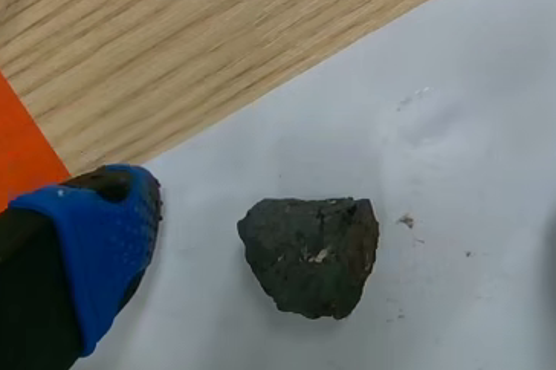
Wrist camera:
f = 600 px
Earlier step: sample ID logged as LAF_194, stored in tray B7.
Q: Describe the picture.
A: A dark, rough rock-like lump sits on a pale sheet over a wood-grain surface, with a blue and black gripper finger and something orange at the left.
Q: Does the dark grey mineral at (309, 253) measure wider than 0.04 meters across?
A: no
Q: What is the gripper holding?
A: The gripper doesn't appear to be holding anything.
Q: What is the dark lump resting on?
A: It is resting on a pale sheet that looks like paper.
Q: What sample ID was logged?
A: The logged sample ID was LAF_194.
